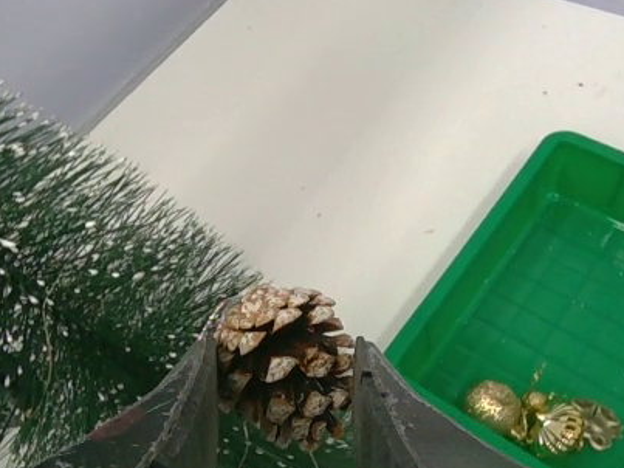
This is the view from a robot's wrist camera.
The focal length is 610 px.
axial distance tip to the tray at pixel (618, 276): 213 mm
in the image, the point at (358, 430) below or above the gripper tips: below
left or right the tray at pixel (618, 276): right
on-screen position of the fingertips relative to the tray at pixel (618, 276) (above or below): below
